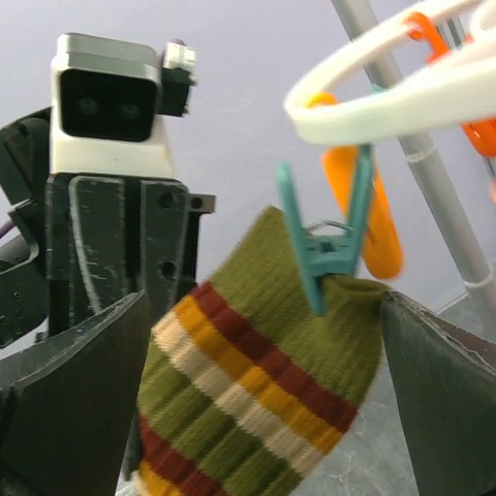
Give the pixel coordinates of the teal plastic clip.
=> (319,253)
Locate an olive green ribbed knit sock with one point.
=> (247,382)
